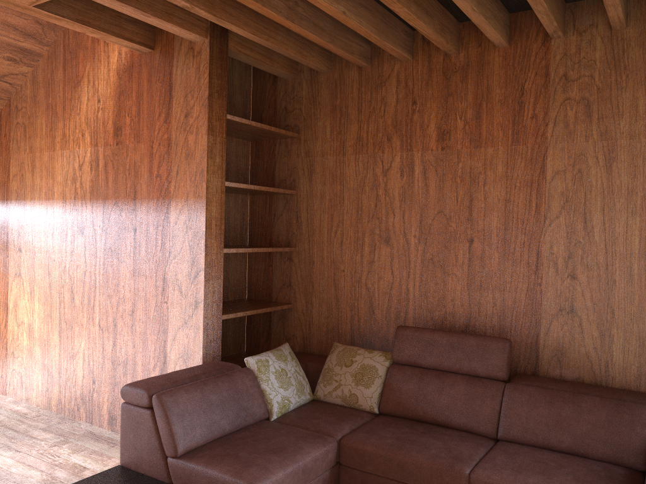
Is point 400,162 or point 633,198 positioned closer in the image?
point 633,198

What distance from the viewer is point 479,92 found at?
308 cm

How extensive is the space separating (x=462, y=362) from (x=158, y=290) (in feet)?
5.73

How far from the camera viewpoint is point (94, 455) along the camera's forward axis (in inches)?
121

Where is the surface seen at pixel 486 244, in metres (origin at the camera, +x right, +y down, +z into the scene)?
(0.85, 0.00, 3.06)

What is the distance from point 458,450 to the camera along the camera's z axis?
2492 millimetres

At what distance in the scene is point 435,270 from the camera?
10.6 ft

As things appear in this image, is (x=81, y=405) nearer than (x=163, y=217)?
No

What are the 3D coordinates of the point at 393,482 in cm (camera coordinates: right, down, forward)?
(27, 106, 250)

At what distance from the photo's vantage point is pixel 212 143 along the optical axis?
305cm

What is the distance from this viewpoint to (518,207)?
297cm

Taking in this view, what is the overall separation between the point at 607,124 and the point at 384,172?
1.23 metres

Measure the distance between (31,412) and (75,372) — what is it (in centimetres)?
47

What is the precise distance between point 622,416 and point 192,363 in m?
2.14

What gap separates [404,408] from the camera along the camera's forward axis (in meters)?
2.91

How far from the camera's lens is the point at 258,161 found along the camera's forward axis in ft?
12.8

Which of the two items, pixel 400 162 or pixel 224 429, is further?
pixel 400 162

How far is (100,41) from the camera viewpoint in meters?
3.50

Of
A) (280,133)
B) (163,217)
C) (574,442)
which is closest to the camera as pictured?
(574,442)

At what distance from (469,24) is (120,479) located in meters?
2.88

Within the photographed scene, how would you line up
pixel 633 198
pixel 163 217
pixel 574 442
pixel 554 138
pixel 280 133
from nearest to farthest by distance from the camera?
pixel 574 442, pixel 633 198, pixel 554 138, pixel 163 217, pixel 280 133

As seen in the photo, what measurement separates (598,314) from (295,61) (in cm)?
239

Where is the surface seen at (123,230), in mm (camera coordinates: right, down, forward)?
(-1261, -90, 3387)
